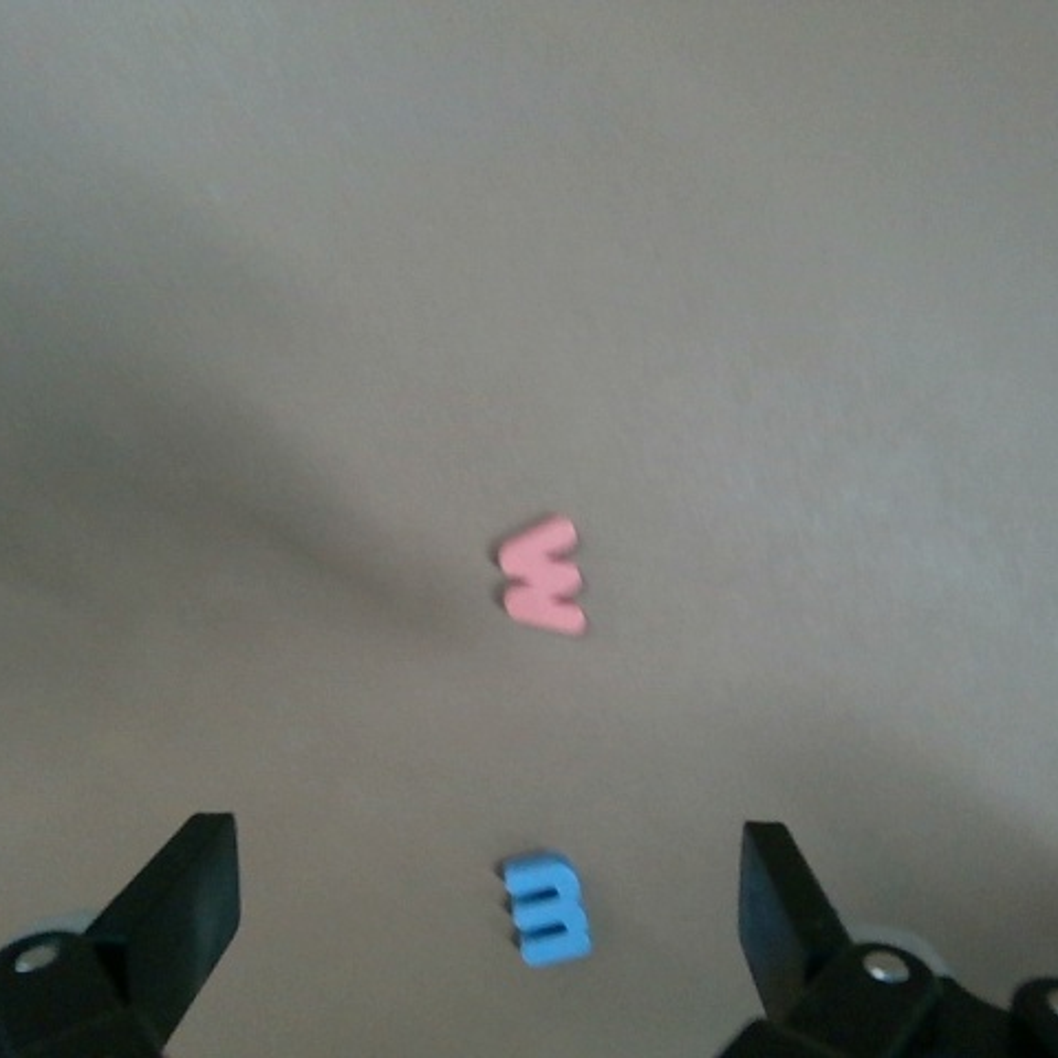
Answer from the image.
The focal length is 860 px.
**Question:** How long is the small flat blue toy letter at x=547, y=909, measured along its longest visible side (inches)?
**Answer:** 1.6 inches

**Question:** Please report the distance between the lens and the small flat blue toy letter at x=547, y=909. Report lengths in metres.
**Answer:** 0.285 metres

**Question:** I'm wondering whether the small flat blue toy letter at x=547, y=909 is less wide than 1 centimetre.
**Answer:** No

